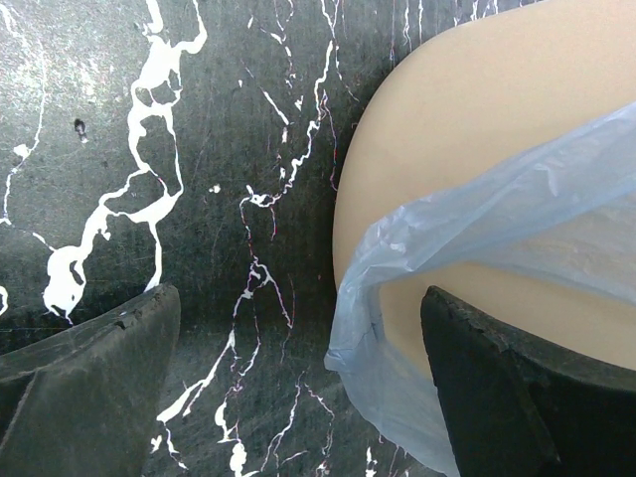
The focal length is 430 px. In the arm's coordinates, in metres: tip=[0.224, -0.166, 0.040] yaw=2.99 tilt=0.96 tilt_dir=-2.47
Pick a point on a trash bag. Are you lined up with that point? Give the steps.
Trash bag: at (615, 194)
Going straight down, the gripper lands at: (243, 274)
Error right in the picture: about 0.040 m
Error up in the picture: about 0.038 m
Picture right, in the arm's axes = (cos(yaw), sin(yaw)) = (cos(2.99), sin(2.99)) = (-0.989, 0.151)
Picture up, in the arm's axes = (-sin(yaw), cos(yaw)) = (-0.151, -0.989)
Move = error right * picture right + error up * picture up = 0.040 * (-0.989, 0.151) + 0.038 * (-0.151, -0.989) = (-0.045, -0.032) m
Goal = tip + move = (0.224, -0.166) + (-0.045, -0.032) = (0.179, -0.198) m
Distance to move = sqrt((-0.045)^2 + (-0.032)^2) = 0.055 m
Lined up (within 0.02 m)? 0.055 >= 0.02, so no
